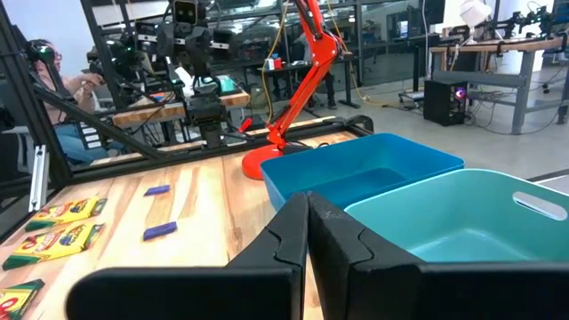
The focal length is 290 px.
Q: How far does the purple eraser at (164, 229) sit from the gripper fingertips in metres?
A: 0.397 m.
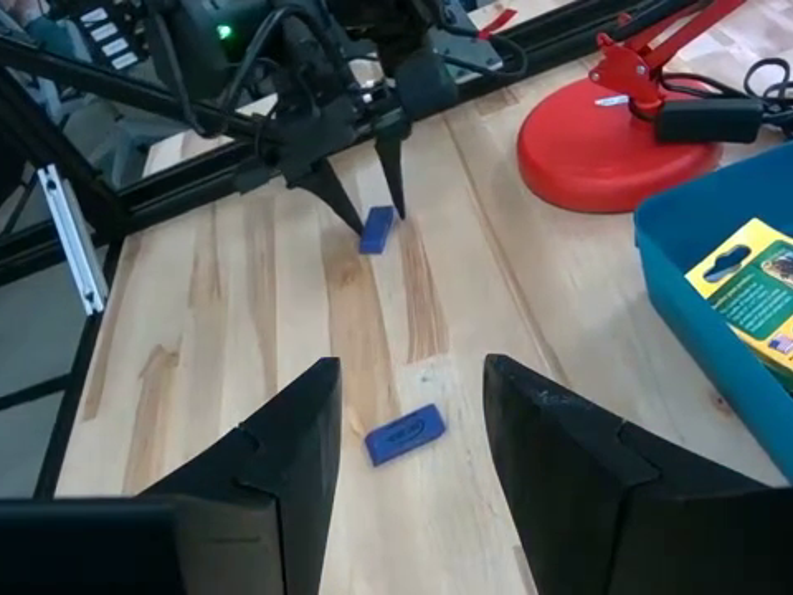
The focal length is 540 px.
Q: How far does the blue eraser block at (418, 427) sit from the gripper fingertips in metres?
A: 0.228 m.
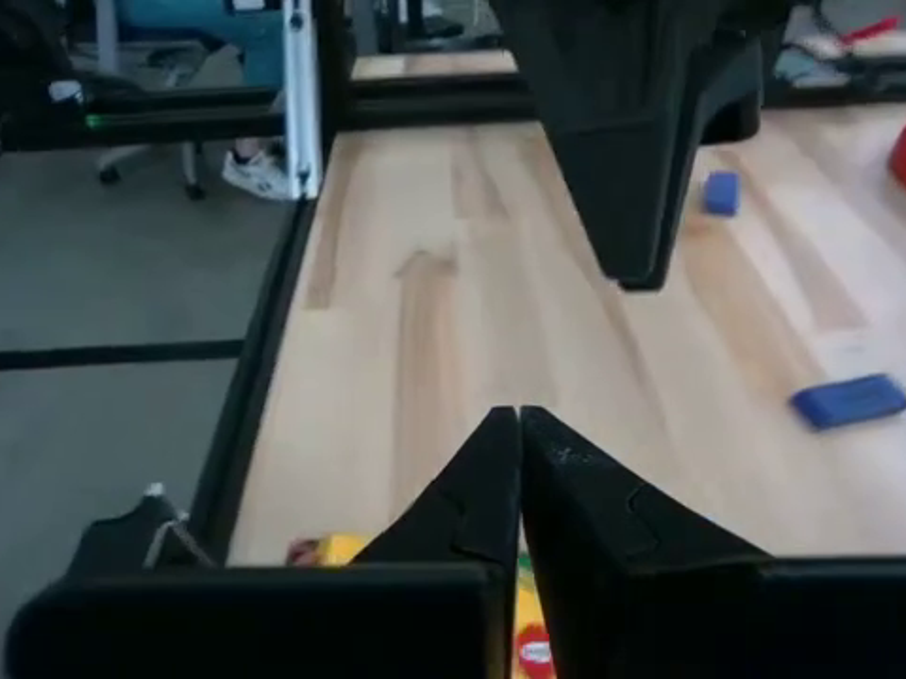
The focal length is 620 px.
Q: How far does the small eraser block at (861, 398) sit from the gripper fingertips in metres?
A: 0.241 m.
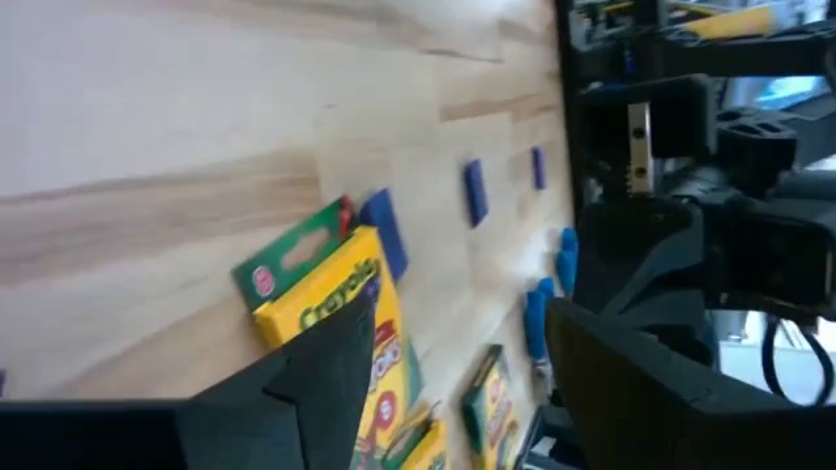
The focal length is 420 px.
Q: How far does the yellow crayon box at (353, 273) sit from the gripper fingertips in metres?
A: 0.082 m.
